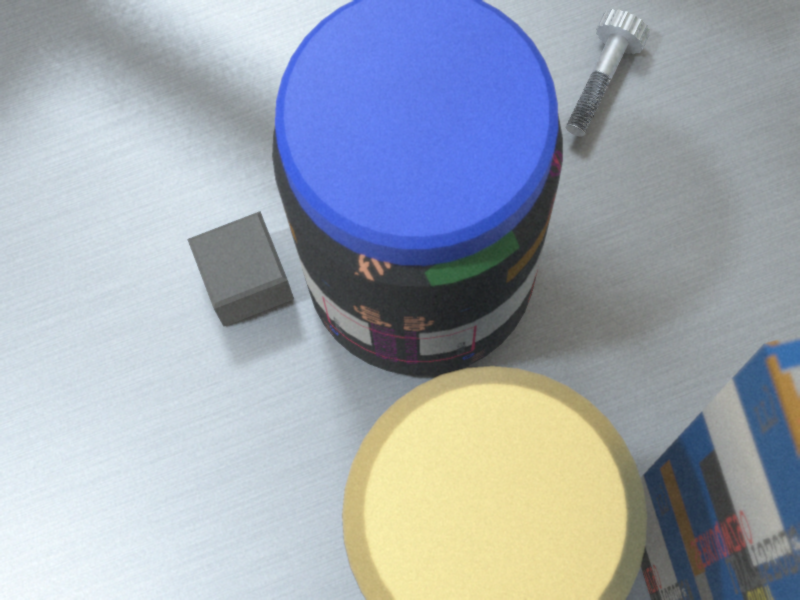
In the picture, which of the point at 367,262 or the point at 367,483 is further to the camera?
the point at 367,262

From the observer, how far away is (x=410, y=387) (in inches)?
15.43

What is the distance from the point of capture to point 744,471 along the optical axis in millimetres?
247

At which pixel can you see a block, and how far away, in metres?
[240, 269], 0.380 metres

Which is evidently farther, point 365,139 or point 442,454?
point 365,139

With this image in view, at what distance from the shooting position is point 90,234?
1.331 feet

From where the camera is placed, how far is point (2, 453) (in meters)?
0.39

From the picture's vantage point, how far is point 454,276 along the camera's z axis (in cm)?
30.3

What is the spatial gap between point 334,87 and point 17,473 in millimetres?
157

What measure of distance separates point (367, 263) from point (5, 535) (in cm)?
14.5

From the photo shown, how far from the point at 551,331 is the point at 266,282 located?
3.11 inches

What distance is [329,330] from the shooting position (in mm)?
387

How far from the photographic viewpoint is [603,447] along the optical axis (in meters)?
0.25

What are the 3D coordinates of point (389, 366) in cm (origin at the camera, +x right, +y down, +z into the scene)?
(-0.3, 1.7, 38.1)

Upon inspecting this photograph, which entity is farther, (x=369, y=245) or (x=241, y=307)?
(x=241, y=307)

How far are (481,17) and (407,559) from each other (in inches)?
4.53

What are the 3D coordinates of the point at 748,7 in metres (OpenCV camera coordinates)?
(0.101, -0.085, 0.420)

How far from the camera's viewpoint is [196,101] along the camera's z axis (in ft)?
1.36
